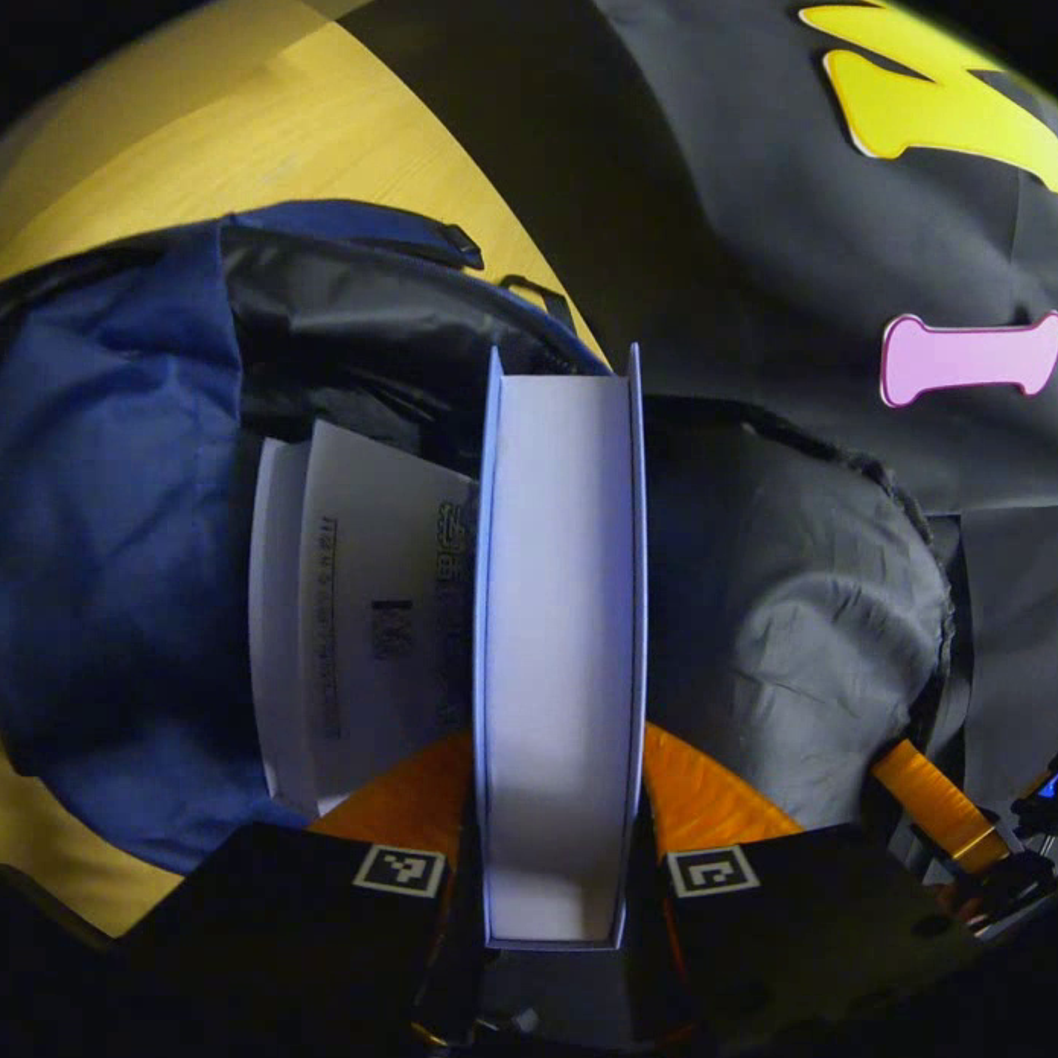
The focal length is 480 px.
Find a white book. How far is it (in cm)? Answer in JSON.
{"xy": [545, 682], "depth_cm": 10.6}
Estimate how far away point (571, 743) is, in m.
0.101
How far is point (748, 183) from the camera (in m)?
0.295
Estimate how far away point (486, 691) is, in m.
0.104
